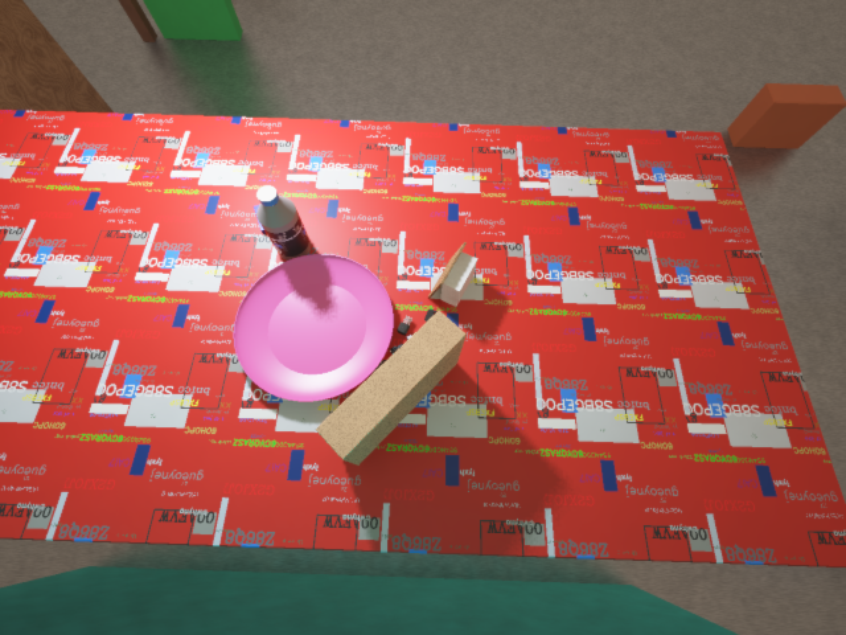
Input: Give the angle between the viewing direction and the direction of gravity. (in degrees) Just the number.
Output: 23
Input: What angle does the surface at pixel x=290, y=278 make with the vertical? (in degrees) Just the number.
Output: 69
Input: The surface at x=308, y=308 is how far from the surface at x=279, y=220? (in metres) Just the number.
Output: 0.16
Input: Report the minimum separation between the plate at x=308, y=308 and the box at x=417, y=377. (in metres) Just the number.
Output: 0.03
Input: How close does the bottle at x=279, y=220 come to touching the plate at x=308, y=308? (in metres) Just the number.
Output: 0.01
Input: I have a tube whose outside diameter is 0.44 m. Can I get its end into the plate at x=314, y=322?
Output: no
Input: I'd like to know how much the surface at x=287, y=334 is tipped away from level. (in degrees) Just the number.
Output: 0
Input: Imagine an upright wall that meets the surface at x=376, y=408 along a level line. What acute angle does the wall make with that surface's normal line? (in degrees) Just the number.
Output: 0
